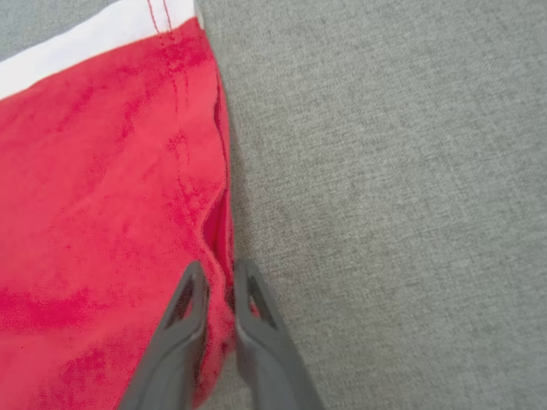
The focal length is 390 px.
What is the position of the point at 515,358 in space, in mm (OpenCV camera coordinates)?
(64, 41, 104)

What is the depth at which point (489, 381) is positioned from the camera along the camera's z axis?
104mm

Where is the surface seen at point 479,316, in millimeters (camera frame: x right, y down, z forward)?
(56, 31, 108)

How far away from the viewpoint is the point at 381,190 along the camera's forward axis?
0.12 m

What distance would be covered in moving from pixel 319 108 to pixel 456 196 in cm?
5.3

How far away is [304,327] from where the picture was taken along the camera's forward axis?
0.11 metres

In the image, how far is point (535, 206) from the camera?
0.12m

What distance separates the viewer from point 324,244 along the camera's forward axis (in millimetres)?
121

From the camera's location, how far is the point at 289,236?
123 mm

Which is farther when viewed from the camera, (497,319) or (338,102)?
(338,102)

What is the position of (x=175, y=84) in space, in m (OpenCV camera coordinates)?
(-0.036, -0.044, 0.140)

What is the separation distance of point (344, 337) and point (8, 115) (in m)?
0.15

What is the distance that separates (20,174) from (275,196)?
0.319ft

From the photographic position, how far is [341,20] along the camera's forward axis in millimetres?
155

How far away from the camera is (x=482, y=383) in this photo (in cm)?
10.4

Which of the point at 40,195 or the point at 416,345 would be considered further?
the point at 40,195

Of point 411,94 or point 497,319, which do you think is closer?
point 497,319

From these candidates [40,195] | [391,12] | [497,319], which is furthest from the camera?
[391,12]

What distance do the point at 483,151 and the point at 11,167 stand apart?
0.545 feet

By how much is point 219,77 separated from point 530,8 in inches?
4.46

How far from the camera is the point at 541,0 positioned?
14.6cm

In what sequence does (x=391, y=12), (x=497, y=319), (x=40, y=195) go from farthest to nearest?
(x=391, y=12) > (x=40, y=195) > (x=497, y=319)
